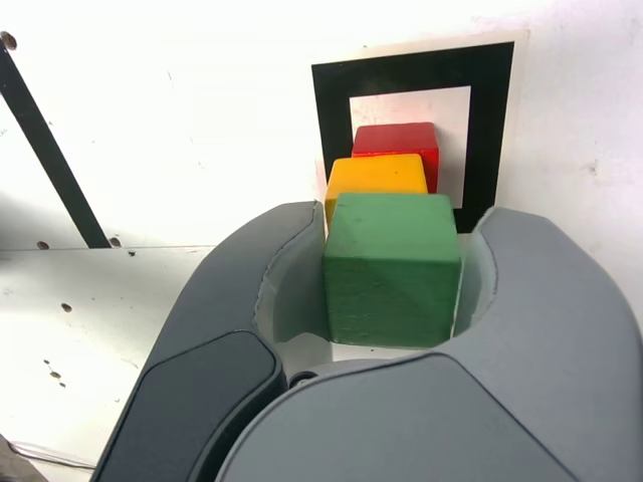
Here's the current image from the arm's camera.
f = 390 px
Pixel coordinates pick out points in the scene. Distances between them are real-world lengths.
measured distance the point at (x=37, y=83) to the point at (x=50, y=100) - 1 cm
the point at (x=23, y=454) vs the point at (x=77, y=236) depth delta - 23 cm
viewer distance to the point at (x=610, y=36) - 18 cm
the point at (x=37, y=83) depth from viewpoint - 23 cm
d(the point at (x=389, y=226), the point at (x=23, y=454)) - 65 cm
